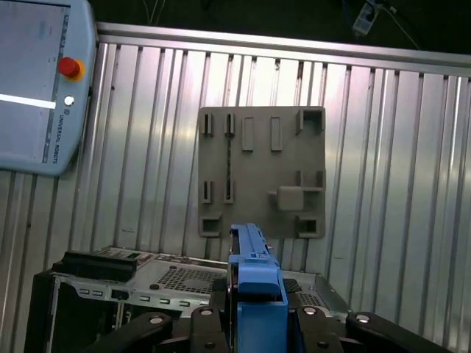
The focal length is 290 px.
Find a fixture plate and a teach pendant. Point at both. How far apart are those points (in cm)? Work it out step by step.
Fixture plate: pixel (261, 172), depth: about 47.9 cm
Teach pendant: pixel (36, 89), depth: about 48.0 cm
Gap in the image plane: about 39.8 cm
Depth gap = 48.0 - 47.9 = 0.1 cm
Total distance = sqrt(gap in the image plane^2 + depth gap^2) = sqrt(39.8^2 + 0.1^2) = 39.8 cm
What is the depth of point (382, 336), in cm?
9.8
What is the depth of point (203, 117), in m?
0.471
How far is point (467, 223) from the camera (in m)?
0.469
